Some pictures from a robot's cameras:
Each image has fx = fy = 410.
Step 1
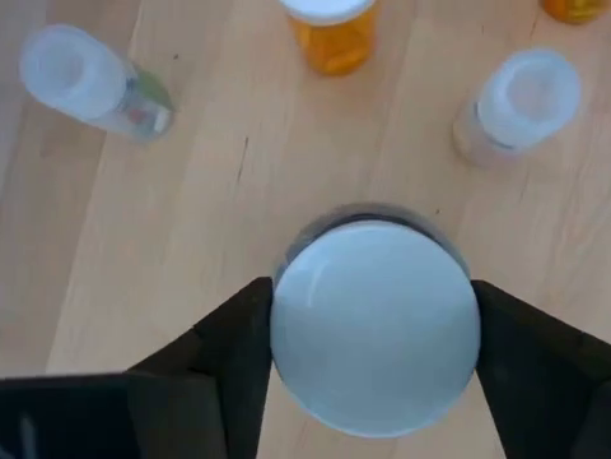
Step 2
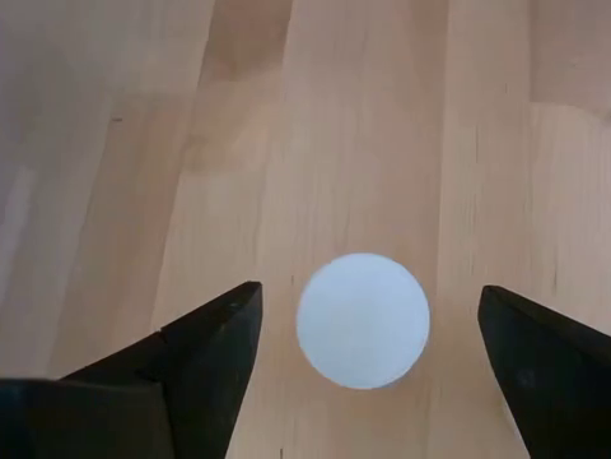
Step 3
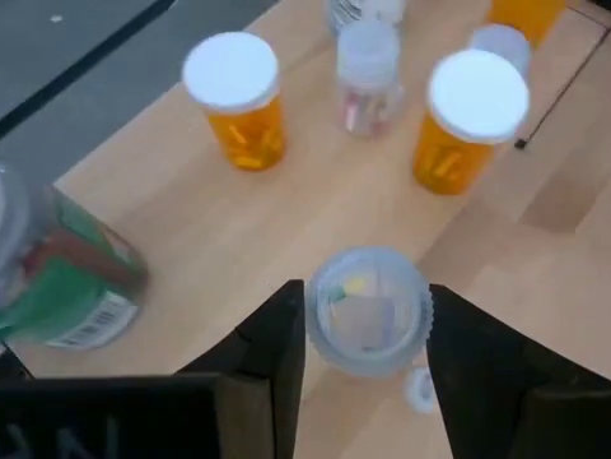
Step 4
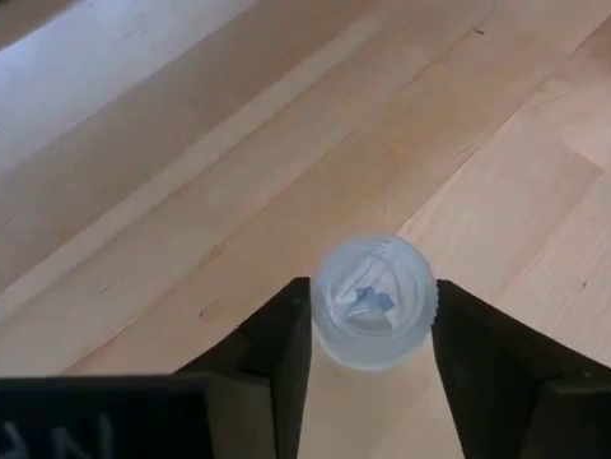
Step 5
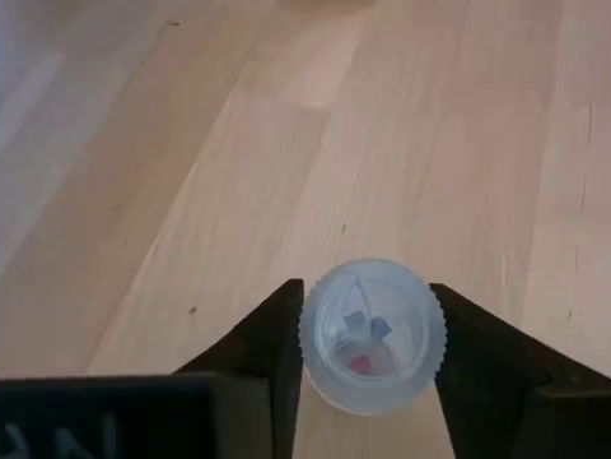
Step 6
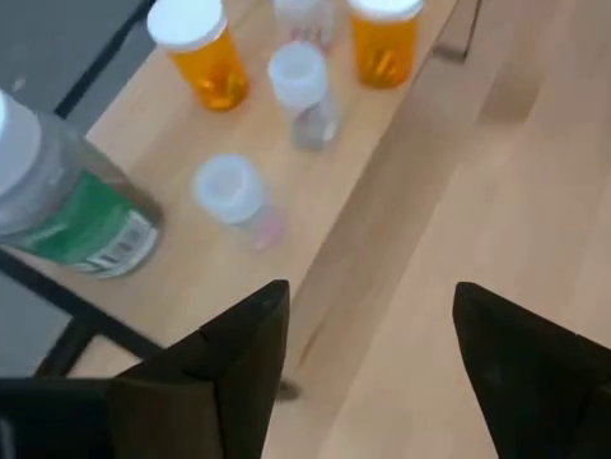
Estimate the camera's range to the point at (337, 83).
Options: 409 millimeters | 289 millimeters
289 millimeters
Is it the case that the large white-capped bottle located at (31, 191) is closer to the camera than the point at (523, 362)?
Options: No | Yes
No
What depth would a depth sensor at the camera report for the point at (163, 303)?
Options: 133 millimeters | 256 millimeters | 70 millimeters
256 millimeters
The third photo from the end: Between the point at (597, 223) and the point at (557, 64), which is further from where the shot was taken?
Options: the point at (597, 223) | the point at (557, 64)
the point at (557, 64)
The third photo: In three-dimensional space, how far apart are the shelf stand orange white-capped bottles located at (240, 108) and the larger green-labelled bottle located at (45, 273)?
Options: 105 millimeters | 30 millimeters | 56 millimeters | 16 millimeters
105 millimeters
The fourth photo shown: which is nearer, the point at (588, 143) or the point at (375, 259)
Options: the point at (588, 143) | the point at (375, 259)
the point at (375, 259)
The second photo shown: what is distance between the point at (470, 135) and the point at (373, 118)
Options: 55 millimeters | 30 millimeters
55 millimeters
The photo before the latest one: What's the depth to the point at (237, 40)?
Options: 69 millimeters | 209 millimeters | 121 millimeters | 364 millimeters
209 millimeters
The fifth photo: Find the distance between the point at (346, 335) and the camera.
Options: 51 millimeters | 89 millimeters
89 millimeters
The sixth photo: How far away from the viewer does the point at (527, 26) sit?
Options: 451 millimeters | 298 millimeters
451 millimeters
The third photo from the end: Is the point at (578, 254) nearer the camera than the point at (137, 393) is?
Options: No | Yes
No
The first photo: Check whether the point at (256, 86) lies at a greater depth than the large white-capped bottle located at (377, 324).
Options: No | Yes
Yes
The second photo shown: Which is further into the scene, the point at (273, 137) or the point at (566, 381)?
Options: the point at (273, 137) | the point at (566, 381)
the point at (273, 137)
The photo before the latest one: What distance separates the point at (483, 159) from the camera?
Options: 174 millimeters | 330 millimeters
174 millimeters
